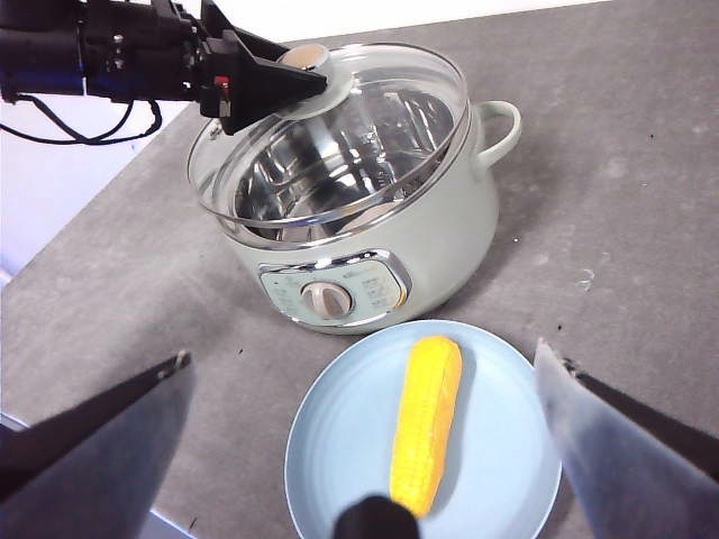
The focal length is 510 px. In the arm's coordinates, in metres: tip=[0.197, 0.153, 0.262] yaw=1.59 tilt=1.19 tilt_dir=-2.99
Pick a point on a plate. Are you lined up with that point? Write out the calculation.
Plate: at (338, 450)
Going straight down, the gripper lands: below the picture
Error right in the picture: about -0.100 m
Error up in the picture: about 0.106 m
Picture right, in the arm's axes = (cos(yaw), sin(yaw)) = (cos(1.59), sin(1.59)) = (-0.019, 1.000)
Picture up, in the arm's axes = (-sin(yaw), cos(yaw)) = (-1.000, -0.019)
Move = error right * picture right + error up * picture up = -0.100 * (-0.019, 1.000) + 0.106 * (-1.000, -0.019) = (-0.104, -0.102) m
New position = tip + move = (0.197, 0.153) + (-0.104, -0.102) = (0.093, 0.051) m
Distance to move = sqrt((-0.104)^2 + (-0.102)^2) = 0.146 m
Lined up (within 0.02 m)? 0.146 >= 0.02, so no
